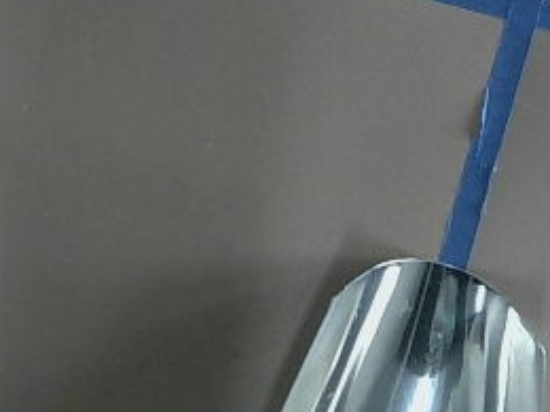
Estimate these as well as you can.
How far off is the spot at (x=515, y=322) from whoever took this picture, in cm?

32.3cm

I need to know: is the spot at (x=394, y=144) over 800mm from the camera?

no

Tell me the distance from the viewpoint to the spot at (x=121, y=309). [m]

0.346m

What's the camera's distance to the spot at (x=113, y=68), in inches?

13.1in

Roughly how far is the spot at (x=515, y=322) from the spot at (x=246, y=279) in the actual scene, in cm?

9.1cm

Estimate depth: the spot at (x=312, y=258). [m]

0.336m

